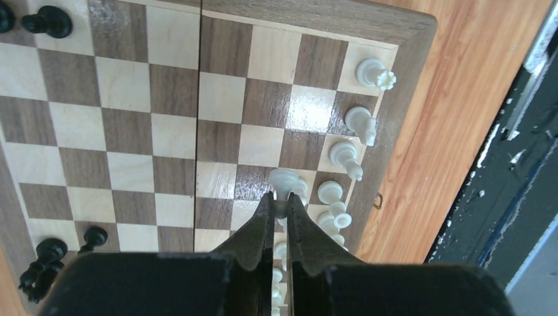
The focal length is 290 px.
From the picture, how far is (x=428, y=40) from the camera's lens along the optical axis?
7.10 inches

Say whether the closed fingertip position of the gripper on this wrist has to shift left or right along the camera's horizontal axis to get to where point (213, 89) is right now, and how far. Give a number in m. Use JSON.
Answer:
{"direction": "left", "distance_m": 0.043}

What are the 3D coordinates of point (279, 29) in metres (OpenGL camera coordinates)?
(-0.003, 0.077, -0.167)

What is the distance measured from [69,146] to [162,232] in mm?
90

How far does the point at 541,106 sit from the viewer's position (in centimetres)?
24.0

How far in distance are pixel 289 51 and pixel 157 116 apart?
9.4 centimetres

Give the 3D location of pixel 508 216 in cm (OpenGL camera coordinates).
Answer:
(23.2, -5.7, -29.2)

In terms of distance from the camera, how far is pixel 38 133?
0.180 meters

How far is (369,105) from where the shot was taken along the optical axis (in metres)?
0.196

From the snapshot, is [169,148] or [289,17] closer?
[289,17]

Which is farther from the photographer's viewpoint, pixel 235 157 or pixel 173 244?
pixel 173 244

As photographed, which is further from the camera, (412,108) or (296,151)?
(412,108)

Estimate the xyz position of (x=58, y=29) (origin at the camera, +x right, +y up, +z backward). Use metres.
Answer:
(-0.120, 0.070, -0.150)

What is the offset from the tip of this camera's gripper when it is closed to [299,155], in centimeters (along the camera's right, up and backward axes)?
(1.2, 2.2, -5.8)

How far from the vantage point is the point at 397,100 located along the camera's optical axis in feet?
0.645

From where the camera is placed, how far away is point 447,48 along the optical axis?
0.683ft

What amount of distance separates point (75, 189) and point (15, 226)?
0.060 metres

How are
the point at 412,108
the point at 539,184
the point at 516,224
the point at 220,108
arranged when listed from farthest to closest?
the point at 516,224 > the point at 539,184 > the point at 412,108 > the point at 220,108

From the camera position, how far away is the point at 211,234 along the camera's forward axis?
232mm

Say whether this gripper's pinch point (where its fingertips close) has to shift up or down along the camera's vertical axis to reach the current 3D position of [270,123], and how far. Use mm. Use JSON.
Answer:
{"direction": "up", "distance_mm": 43}

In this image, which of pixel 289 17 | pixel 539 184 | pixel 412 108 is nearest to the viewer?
pixel 289 17

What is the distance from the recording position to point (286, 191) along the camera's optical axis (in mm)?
135

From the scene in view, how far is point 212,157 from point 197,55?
68 millimetres

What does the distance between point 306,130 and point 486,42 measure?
0.495 feet

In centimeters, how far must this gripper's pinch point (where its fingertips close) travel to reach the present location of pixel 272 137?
6.0

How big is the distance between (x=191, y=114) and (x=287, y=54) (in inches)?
2.84

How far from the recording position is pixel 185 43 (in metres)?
0.165
